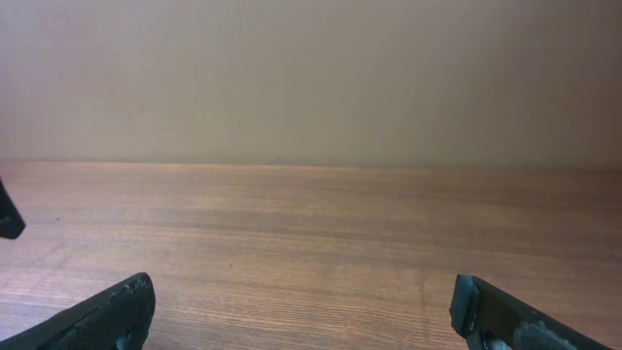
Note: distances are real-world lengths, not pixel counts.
The distance of pixel (262, 157) from pixel (547, 48) is about 54 cm.
Taking depth into account, pixel (420, 292) and pixel (386, 80) are 38 cm apart.
Looking at pixel (262, 157) and pixel (386, 80), what sits nearer the lens is pixel (386, 80).
